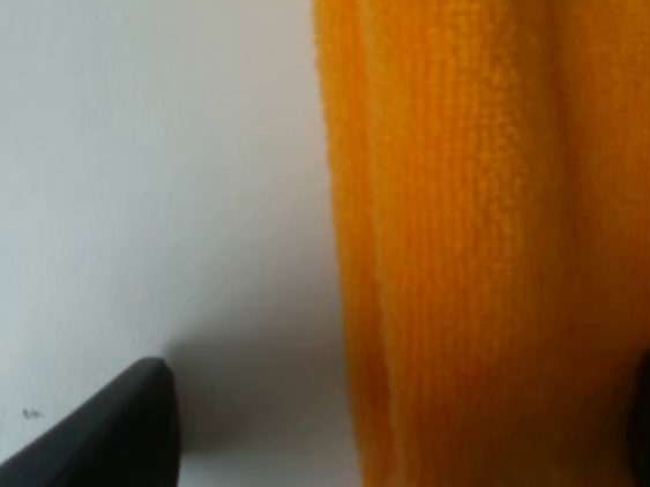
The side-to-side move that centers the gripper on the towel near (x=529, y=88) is 0.02 m right.
